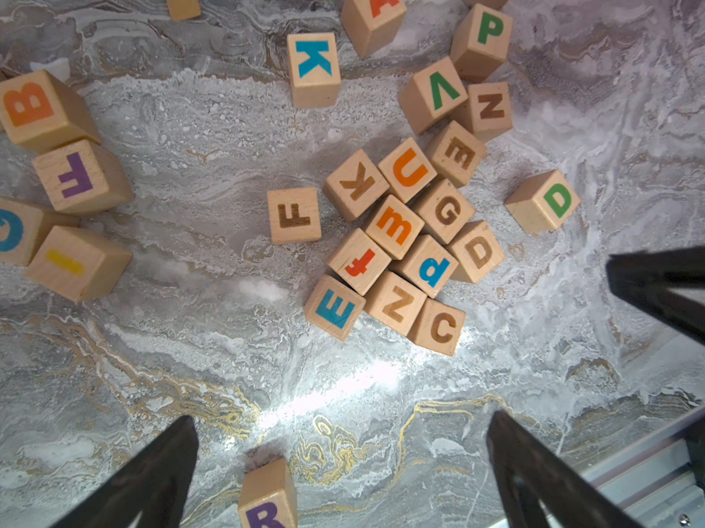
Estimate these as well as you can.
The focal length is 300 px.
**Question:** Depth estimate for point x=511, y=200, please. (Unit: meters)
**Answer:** 0.235 meters.

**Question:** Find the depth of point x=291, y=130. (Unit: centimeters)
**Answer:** 20.5 centimeters.

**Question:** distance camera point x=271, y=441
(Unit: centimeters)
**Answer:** 20.9 centimeters.

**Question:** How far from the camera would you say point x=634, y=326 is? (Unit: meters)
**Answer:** 0.269 meters.

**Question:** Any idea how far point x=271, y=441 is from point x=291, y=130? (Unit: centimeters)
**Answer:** 20.5 centimeters.

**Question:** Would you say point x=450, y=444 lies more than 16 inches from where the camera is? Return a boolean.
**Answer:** False

